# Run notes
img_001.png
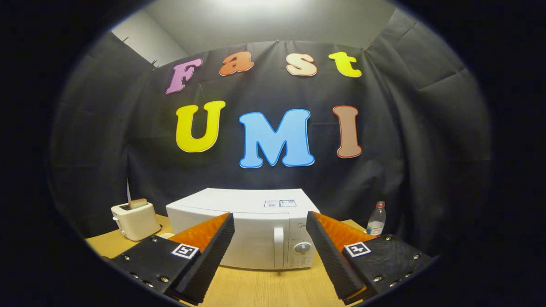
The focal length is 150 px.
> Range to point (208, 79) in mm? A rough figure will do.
760 mm
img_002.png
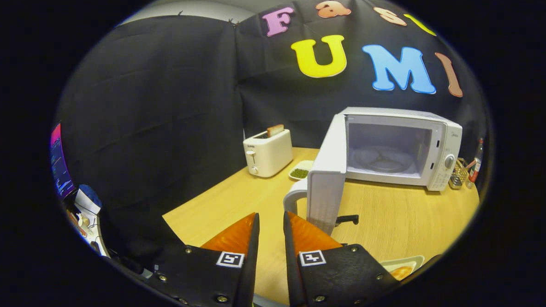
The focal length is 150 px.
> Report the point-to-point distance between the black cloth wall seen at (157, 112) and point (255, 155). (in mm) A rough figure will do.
550 mm
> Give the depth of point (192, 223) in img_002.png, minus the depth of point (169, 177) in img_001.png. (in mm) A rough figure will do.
-331 mm
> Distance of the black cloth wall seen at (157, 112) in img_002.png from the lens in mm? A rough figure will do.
554 mm
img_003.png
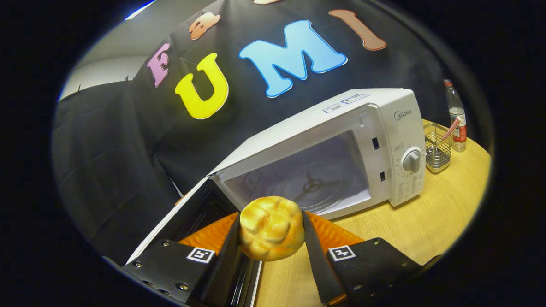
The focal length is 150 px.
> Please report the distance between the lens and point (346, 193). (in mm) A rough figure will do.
277 mm
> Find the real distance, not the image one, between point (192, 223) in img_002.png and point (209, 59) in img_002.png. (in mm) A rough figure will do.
968 mm
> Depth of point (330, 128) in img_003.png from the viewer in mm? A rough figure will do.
173 mm
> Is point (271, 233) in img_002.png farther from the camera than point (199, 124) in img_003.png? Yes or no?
no
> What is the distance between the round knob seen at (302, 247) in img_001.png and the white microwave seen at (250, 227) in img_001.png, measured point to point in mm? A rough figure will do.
132 mm
